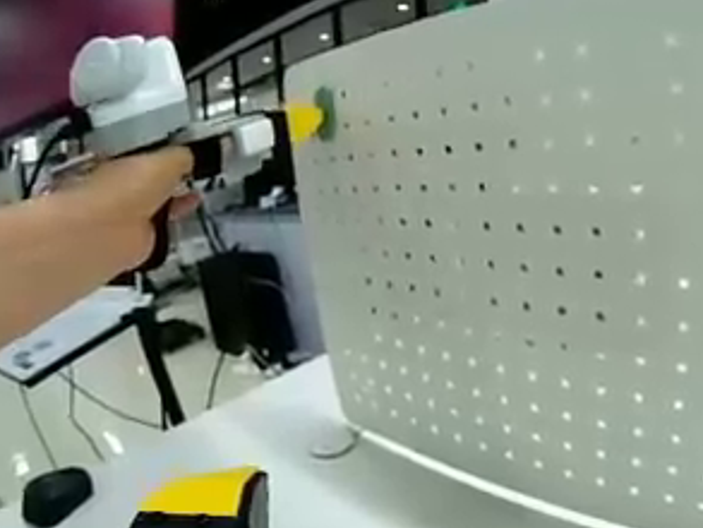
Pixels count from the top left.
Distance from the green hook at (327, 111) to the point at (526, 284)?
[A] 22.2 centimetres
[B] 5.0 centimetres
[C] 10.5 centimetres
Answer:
A
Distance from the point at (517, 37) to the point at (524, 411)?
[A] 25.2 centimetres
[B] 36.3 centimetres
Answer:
A
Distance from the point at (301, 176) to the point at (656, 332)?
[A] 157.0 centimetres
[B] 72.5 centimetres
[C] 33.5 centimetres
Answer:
C
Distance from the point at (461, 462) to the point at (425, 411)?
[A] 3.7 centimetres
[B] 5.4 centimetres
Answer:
B
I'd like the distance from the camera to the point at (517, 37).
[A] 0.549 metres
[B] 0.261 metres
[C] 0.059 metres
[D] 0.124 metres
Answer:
B
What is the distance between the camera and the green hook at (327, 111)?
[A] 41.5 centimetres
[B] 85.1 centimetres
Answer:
A
